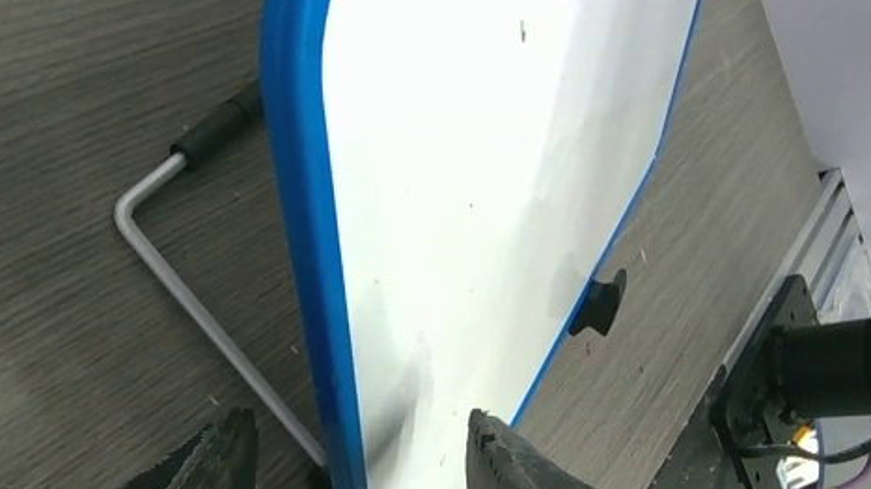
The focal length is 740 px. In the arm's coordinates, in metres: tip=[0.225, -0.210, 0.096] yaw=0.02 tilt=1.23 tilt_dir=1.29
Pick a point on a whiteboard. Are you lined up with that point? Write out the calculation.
Whiteboard: pixel (476, 43)
Where the gripper would land if lowered straight down: (360, 427)
Offset right in the picture ≈ -0.014 m (measured in the arm's xy plane; from this camera angle, the point appears right of the landing spot)
Offset up in the picture ≈ 0.057 m
Picture right, in the arm's axes = (cos(yaw), sin(yaw)) = (cos(0.02), sin(0.02)) = (1.000, 0.020)
Picture up, in the arm's axes = (-sin(yaw), cos(yaw)) = (-0.020, 1.000)
Move = offset right × picture right + offset up × picture up = -0.014 × (1.000, 0.020) + 0.057 × (-0.020, 1.000) = (-0.015, 0.057) m
Goal = tip + move = (0.225, -0.210) + (-0.015, 0.057) = (0.210, -0.153) m
Length of the move = √((-0.015)² + 0.057²) = 0.059 m
Lined up (within 0.02 m)? 0.059 ≥ 0.02, so no
